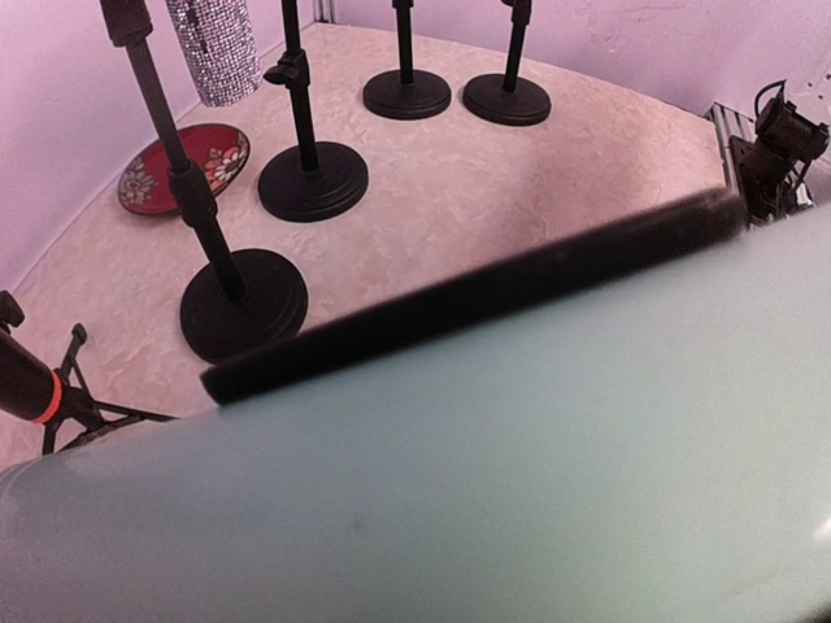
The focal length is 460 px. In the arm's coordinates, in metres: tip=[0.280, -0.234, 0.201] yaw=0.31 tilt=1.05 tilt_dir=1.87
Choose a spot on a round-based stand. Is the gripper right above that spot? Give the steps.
Round-based stand: pixel (221, 330)
Where the gripper would land: (418, 569)
Offset right in the image ≈ -0.149 m
Offset up in the image ≈ 0.166 m
Image right, in the arm's axes = (cos(yaw), sin(yaw)) = (cos(0.31), sin(0.31)) = (0.952, 0.305)
Image up, in the arm's axes = (-sin(yaw), cos(yaw)) = (-0.305, 0.952)
Move = offset right · image right + offset up · image up = -0.149 · (0.952, 0.305) + 0.166 · (-0.305, 0.952) = (-0.192, 0.113) m
Goal = tip + move = (0.280, -0.234) + (-0.192, 0.113) = (0.088, -0.121) m
Distance to move = √((-0.192)² + 0.113²) = 0.223 m
Lined up (within 0.02 m)? 0.223 ≥ 0.02, so no
